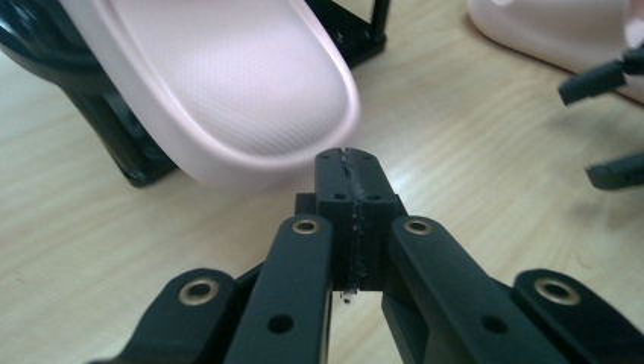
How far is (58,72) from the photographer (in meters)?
0.155

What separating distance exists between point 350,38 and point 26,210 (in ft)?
0.976

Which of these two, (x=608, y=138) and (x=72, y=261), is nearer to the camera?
(x=72, y=261)

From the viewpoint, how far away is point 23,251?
0.208 metres

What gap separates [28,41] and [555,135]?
1.163ft

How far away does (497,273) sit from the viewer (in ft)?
0.687

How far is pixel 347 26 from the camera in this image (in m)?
0.335

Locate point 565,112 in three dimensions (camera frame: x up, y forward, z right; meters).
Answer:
(0.062, 0.293, 0.218)

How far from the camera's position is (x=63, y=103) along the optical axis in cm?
27.8

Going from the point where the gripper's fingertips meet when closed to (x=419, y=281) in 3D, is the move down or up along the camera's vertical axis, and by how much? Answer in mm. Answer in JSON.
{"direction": "down", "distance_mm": 17}

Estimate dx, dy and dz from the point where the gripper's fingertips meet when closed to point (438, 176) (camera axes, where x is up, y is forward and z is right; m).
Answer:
(0.006, 0.137, 0.078)

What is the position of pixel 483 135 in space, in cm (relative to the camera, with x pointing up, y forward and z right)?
(3.9, 27.4, 13.5)

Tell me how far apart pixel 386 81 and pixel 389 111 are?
3.9 centimetres

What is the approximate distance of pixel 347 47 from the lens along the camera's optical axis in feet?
1.036

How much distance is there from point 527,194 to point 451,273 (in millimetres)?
222

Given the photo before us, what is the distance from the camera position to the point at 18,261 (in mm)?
204

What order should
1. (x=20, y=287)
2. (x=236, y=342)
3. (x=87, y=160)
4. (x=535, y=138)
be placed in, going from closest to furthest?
(x=236, y=342)
(x=20, y=287)
(x=87, y=160)
(x=535, y=138)

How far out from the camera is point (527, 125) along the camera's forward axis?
0.282 metres

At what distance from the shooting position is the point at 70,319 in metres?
0.188

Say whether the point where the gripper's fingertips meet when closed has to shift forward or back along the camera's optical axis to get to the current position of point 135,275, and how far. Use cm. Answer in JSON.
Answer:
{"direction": "forward", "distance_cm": 9.1}

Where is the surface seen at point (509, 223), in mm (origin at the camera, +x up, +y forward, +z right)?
(-29, 229, 131)

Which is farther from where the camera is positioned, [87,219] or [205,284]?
[87,219]

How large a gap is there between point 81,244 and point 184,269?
0.071 metres

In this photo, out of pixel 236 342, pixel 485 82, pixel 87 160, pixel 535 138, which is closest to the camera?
pixel 236 342

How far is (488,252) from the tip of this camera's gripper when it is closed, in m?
0.152

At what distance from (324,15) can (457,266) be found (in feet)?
1.110
